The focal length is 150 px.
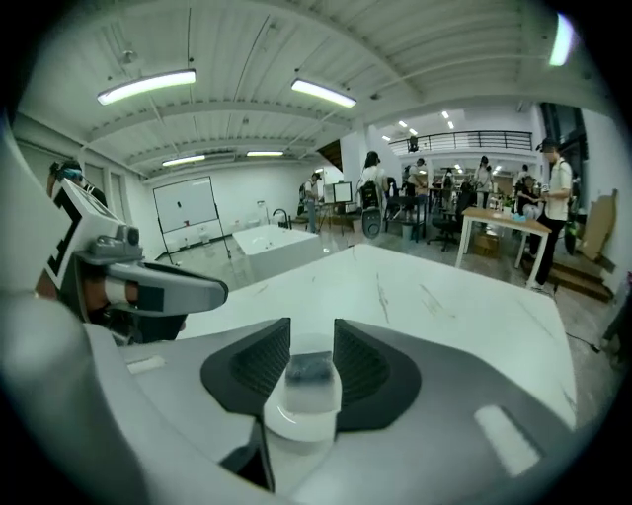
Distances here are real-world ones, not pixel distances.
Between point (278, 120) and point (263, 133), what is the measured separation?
0.790 meters

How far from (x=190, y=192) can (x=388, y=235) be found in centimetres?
427.8

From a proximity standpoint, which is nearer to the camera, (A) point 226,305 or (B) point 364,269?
(A) point 226,305

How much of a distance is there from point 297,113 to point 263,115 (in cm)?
76.2

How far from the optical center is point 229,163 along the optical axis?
4162mm

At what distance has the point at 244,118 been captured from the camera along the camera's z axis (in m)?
2.428

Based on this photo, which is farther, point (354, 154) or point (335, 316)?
point (354, 154)

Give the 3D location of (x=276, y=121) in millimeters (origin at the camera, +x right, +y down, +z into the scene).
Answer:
(-914, -2967, 2859)

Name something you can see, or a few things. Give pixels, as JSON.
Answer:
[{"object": "small round white plate", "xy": [296, 419]}]

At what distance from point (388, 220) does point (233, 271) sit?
10.801 feet

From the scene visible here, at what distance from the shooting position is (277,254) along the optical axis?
1341mm

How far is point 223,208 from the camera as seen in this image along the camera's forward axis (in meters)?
4.580

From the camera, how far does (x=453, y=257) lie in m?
1.796

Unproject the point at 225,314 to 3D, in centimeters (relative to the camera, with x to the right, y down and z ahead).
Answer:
(-20.7, 15.6, 29.6)

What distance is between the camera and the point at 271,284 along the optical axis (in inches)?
15.90

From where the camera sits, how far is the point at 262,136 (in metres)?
3.515

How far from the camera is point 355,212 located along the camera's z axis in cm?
424.5

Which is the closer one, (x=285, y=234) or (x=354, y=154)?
(x=285, y=234)
